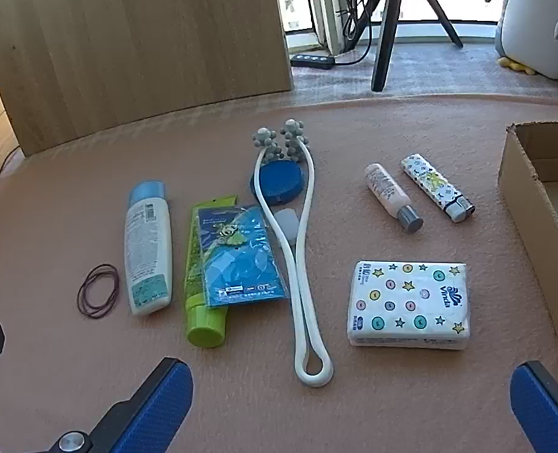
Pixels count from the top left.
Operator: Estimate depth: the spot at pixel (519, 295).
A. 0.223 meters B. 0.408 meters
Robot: A
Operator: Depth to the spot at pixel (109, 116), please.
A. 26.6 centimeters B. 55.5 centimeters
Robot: B
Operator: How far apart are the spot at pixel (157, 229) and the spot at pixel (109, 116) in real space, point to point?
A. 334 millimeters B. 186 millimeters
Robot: A
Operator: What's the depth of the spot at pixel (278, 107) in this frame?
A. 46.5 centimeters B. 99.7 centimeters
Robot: A
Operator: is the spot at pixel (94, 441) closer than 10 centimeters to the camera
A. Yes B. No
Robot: A
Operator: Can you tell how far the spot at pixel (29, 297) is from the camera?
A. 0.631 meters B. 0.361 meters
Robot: B
